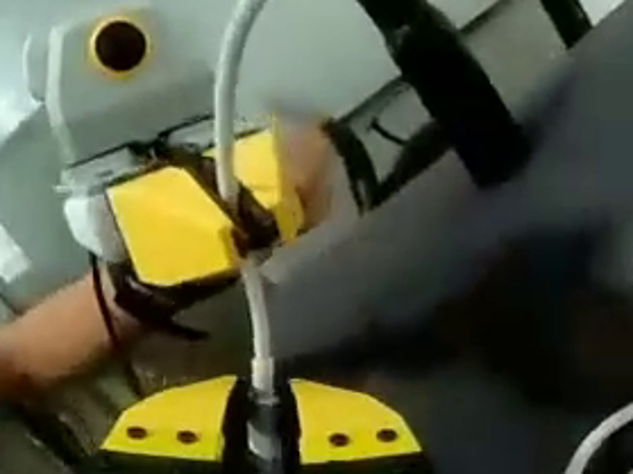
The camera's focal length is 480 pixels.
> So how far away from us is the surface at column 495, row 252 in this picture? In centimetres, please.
Maybe 34.8 cm.
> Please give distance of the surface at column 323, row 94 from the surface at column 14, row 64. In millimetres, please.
Somewhere around 555 mm.
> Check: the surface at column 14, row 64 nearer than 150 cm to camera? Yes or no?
Yes.
